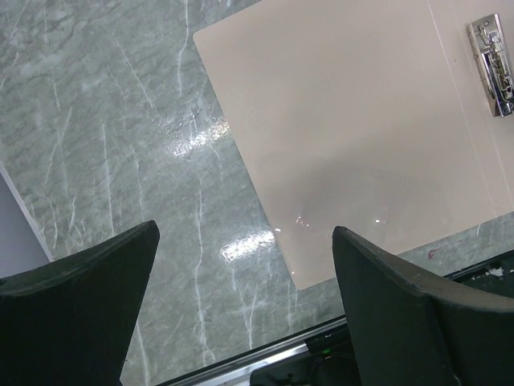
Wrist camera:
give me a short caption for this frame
Beige folder with metal clip on grey marbled surface

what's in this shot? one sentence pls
A flat beige folder or board with a metal clip lies on a grey marbled surface, with two dark gripper fingers at the bottom of the frame.

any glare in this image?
Yes, bright reflections on the grey surface.

How far laterally do the gripper fingers have to travel to be aligned with the tan folder at [353, 121]?
right 10.8 centimeters

